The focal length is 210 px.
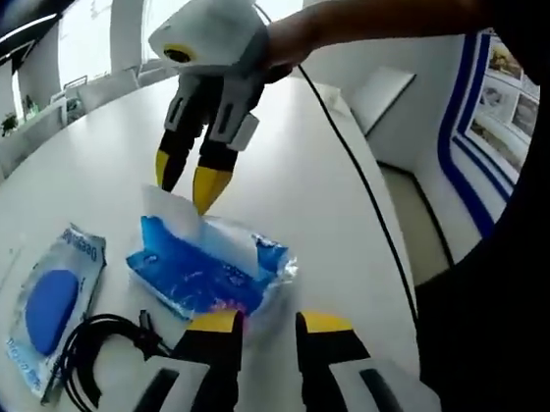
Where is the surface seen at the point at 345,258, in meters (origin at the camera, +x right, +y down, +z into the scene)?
(0.076, 0.056, 0.211)

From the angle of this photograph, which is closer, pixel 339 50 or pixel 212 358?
pixel 212 358

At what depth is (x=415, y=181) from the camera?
1939 millimetres

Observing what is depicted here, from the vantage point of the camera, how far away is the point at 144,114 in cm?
51.6

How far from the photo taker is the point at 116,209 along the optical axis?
0.238 meters

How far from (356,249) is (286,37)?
228 mm

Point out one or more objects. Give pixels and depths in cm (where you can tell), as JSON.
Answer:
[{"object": "blue tissue pack", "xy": [210, 269]}, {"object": "white tissue", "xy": [186, 215], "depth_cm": 16.7}]

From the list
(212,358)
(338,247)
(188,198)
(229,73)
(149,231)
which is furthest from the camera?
(188,198)

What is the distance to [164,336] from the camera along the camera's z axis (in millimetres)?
138

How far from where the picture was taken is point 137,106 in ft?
1.961

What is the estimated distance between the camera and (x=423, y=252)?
1318 mm

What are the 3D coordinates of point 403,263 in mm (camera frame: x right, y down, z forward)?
(156, 69, 213)

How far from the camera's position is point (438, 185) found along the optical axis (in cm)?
155.5

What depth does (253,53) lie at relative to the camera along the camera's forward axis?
129 mm

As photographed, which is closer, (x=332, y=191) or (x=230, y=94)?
(x=230, y=94)

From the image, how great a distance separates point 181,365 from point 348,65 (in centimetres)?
188.4

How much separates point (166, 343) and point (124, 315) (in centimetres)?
5.6

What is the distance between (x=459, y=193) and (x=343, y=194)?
69.62 inches
